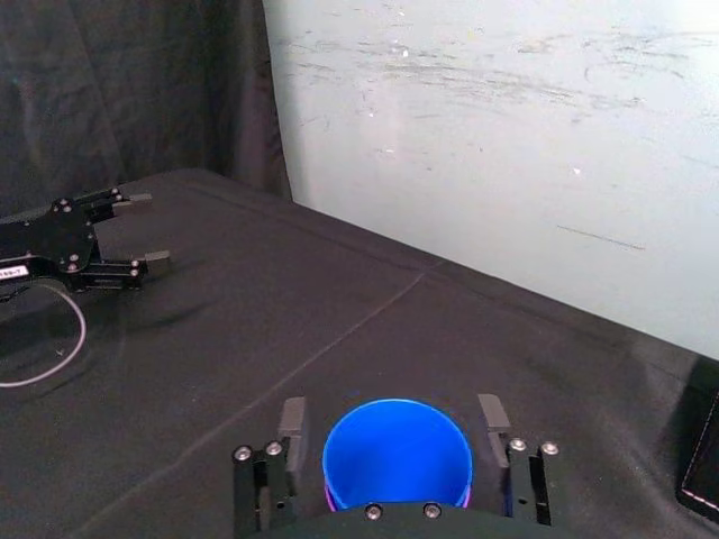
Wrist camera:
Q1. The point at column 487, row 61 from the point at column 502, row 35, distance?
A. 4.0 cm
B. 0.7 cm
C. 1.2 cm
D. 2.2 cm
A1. A

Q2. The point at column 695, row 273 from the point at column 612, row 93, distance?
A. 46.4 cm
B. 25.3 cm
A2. B

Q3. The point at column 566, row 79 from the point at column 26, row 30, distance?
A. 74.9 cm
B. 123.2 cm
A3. A

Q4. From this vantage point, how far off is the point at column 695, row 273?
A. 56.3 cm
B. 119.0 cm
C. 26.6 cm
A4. A

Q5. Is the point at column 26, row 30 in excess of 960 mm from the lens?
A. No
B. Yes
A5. A

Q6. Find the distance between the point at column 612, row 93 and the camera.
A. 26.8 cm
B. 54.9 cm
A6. B

